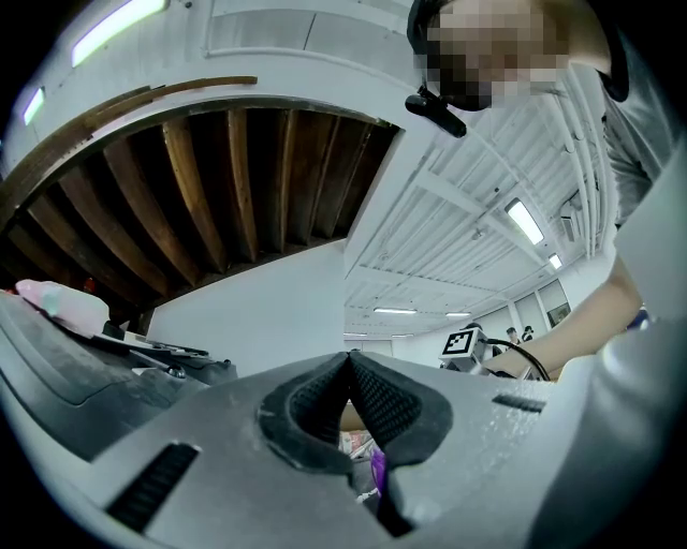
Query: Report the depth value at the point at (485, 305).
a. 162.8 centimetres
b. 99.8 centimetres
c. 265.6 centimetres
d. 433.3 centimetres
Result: d.
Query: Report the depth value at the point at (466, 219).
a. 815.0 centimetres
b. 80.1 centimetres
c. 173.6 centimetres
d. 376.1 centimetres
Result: c.
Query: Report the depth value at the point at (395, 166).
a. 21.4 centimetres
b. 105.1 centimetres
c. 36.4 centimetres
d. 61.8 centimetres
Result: b.
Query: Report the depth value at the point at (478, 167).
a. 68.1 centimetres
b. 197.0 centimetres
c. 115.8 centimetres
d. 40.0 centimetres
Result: c.
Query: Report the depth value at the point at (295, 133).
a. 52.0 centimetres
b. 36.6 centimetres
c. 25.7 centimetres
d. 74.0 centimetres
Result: d.
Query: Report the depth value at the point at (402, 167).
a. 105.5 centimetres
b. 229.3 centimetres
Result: a.
